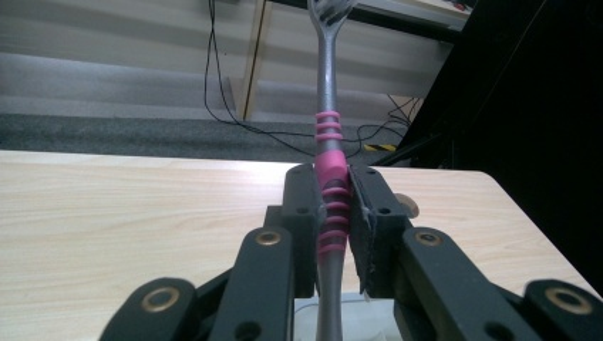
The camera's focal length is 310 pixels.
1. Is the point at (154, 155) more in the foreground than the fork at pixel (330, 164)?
no
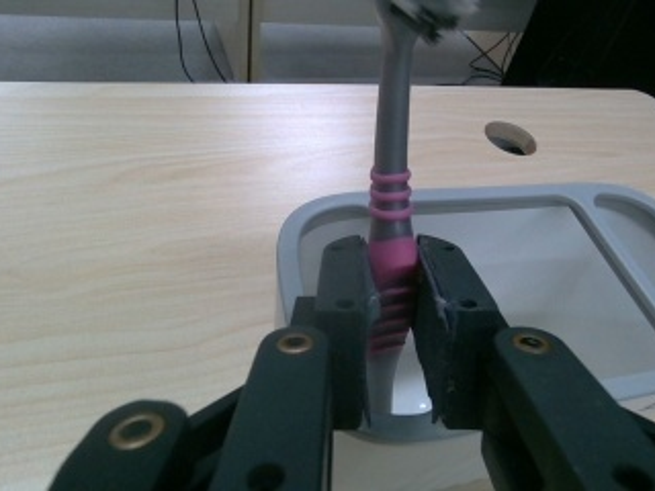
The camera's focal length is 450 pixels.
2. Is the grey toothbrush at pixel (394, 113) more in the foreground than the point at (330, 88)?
yes
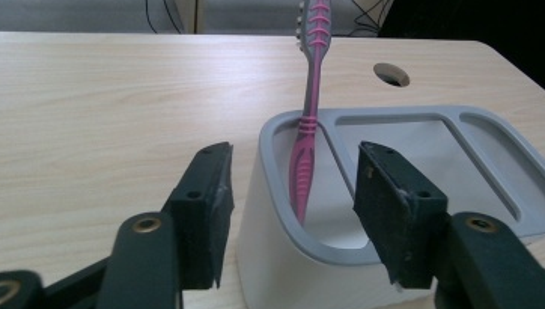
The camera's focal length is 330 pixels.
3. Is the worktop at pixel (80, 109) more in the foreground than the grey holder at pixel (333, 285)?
no
